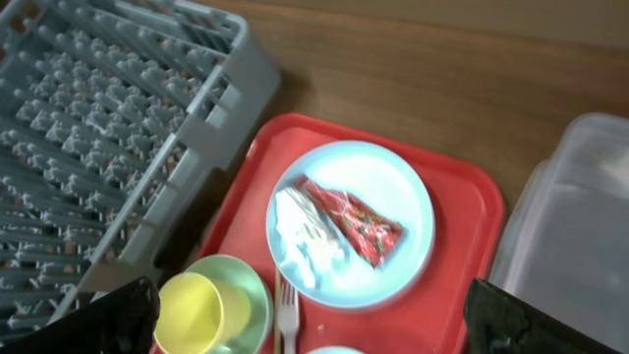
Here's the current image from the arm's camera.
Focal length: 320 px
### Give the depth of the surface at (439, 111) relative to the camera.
Somewhere near 38 cm.

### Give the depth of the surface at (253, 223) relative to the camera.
Somewhere near 40 cm.

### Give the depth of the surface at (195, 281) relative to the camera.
Somewhere near 31 cm.

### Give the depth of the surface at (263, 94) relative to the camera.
Somewhere near 44 cm.

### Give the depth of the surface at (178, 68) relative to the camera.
Somewhere near 50 cm.

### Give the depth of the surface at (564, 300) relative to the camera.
Somewhere near 29 cm.

